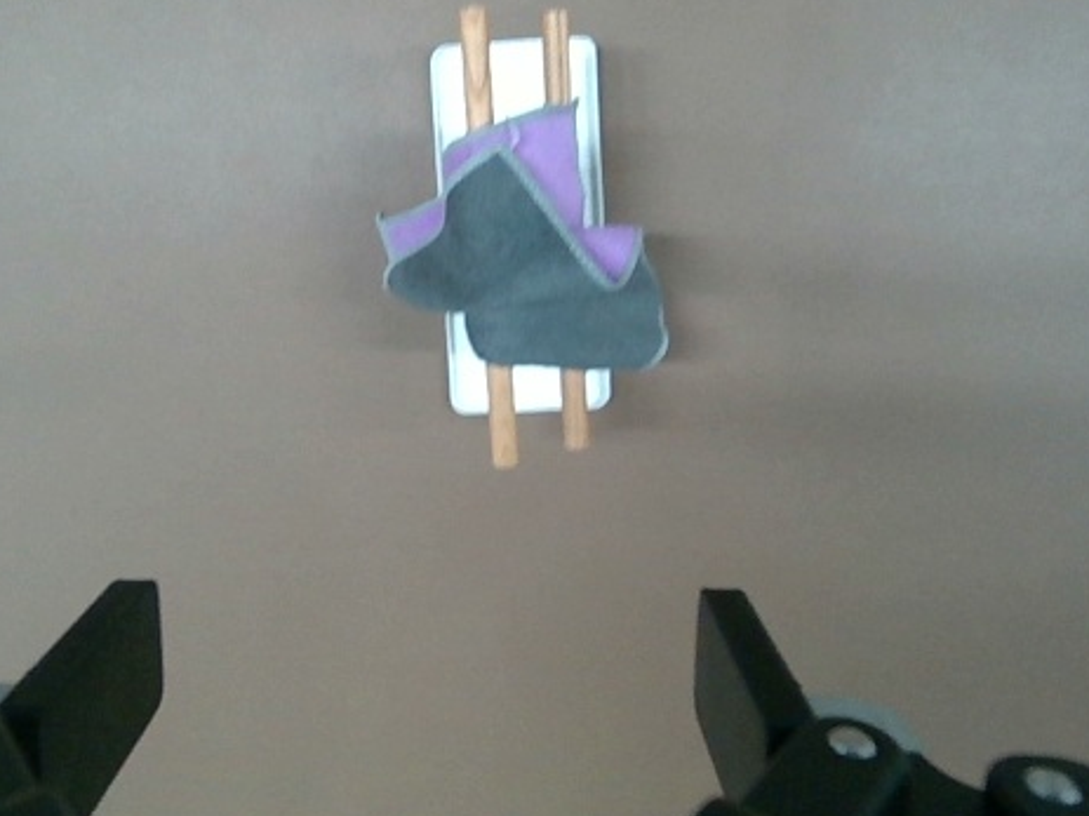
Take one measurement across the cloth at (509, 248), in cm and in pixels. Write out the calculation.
Physical size ≈ 12.4 cm
Opposite edges: (470, 135), (550, 363)
Size in pixels = √((550 − 470)² + (363 − 135)²) = 242 px
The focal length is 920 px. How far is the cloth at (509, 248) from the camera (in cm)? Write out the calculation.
Depth = focal length × physical size ÷ size in pixels = 920 × 12.4 ÷ 242 = 47.1 cm
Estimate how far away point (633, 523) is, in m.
0.624
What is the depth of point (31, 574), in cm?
64.8
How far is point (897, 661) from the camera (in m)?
0.626
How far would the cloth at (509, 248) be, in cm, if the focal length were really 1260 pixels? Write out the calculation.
Depth = focal length × physical size ÷ size in pixels = 1260 × 12.4 ÷ 242 = 64.6 cm
